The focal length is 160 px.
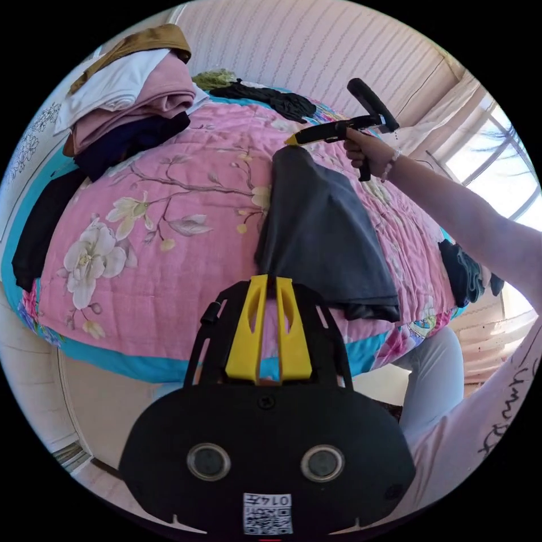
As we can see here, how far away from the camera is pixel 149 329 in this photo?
141mm

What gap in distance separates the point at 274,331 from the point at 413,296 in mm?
342

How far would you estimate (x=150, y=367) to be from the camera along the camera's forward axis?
0.153 metres

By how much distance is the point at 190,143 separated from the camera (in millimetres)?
256

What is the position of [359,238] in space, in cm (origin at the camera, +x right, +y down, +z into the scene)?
(13.7, -5.2, 22.4)

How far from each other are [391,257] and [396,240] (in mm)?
87

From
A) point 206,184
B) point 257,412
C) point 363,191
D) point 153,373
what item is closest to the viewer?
point 257,412

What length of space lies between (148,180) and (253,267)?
222 mm

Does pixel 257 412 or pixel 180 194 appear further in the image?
pixel 180 194

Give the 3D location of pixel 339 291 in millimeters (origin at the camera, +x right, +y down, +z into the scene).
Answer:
(95, 28, 207)

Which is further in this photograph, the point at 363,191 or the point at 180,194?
the point at 363,191

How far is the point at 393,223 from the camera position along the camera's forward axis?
14.26 inches

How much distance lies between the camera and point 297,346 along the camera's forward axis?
70 millimetres

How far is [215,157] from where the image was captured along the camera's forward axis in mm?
243

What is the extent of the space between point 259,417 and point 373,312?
0.242m

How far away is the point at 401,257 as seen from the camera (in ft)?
1.045

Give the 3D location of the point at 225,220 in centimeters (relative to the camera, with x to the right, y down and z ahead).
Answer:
(-6.2, -6.8, 20.8)

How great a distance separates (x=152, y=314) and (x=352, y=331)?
0.897ft

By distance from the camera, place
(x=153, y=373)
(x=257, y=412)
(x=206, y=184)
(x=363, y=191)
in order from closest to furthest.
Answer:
(x=257, y=412) → (x=153, y=373) → (x=206, y=184) → (x=363, y=191)

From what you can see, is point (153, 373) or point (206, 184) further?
point (206, 184)

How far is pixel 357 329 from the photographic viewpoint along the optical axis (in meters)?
0.222

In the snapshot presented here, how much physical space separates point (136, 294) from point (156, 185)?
0.534 feet

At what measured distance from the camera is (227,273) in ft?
0.611
